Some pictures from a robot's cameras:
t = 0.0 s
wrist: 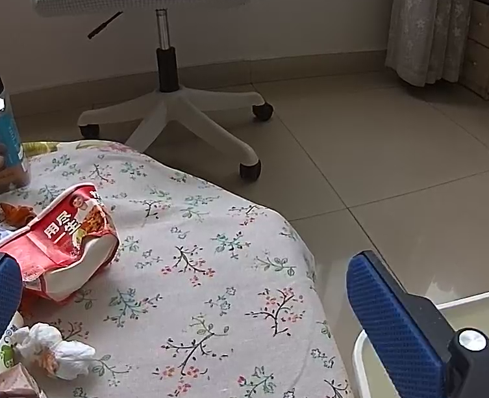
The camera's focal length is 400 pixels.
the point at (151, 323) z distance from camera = 35.2 centimetres.
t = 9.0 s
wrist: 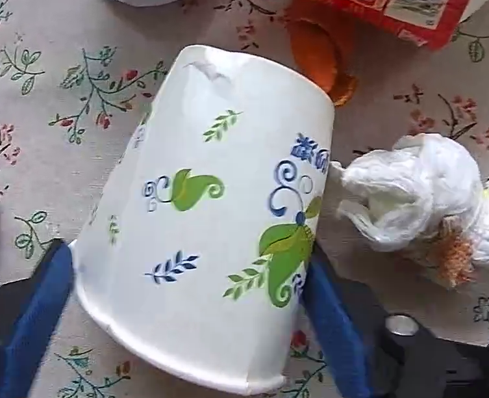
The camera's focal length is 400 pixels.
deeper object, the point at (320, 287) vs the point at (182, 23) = The point at (182, 23).
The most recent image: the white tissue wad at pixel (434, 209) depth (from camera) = 9.6 centimetres.
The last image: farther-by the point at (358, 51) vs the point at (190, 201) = 4.9 centimetres.
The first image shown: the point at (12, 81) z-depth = 120.2 centimetres.
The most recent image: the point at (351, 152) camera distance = 14.0 centimetres.
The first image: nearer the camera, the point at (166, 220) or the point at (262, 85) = The point at (166, 220).
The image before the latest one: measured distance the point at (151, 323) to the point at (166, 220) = 14.8 centimetres.
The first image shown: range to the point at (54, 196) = 47.6 centimetres.
